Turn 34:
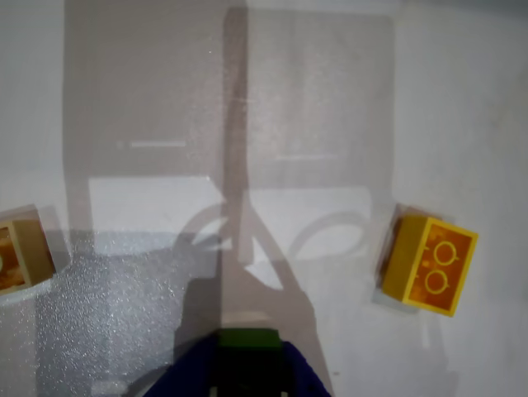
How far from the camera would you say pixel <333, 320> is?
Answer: Around 10.7 cm.
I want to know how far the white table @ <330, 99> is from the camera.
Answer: Around 10.2 cm.
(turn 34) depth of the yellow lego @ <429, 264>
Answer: Around 10.1 cm.
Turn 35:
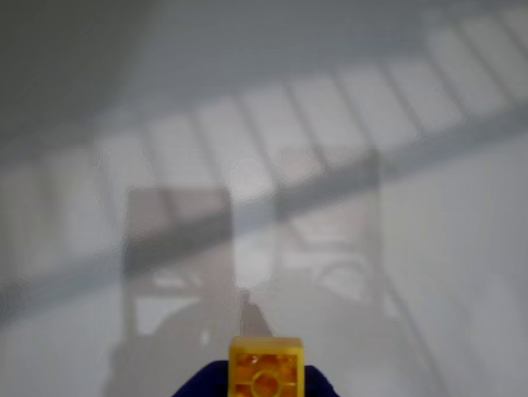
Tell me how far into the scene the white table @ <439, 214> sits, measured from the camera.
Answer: Around 18.6 cm.
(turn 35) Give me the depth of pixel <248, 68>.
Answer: Around 22.8 cm.
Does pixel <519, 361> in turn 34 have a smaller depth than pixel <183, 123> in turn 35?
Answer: Yes.
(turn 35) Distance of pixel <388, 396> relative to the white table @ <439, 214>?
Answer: Around 9.7 cm.
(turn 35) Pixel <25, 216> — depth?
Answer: Around 19.9 cm.
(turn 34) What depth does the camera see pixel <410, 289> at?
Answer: Around 9.6 cm.
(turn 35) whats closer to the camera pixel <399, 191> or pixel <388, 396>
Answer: Pixel <388, 396>.
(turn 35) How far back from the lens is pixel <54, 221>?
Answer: Around 19.7 cm.
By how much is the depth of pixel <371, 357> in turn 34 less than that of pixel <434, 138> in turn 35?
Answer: 9.2 cm.
